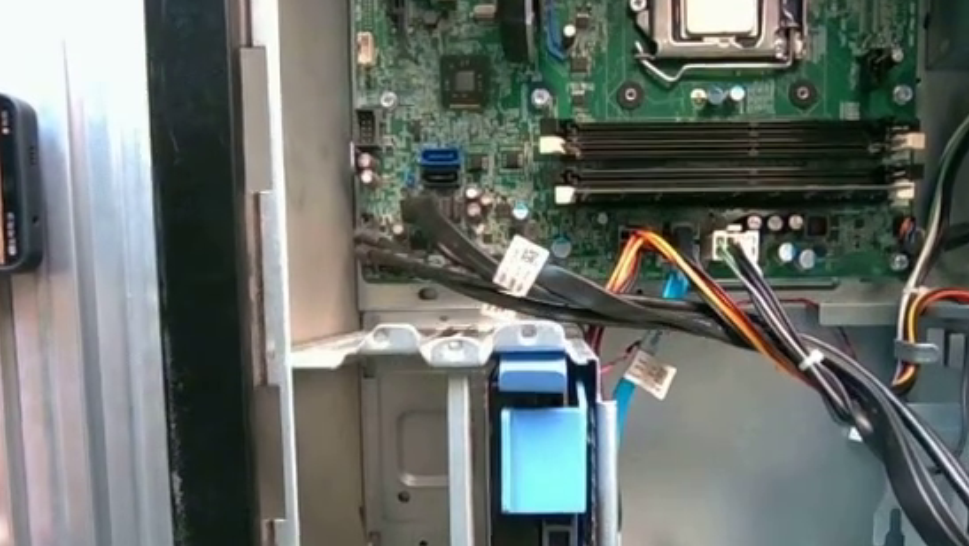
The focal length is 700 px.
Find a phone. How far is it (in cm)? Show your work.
Position in the image: (6, 185)
Edges: (6, 96), (6, 272)
Apparent size = 272 - 96 = 176 px
Real size ≈ 7.7 cm
Depth = focal length * real size / apparent size = 700 * 7.7 / 176 = 30.6 cm
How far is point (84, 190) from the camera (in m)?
0.322
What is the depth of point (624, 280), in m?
0.266
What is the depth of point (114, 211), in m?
0.323
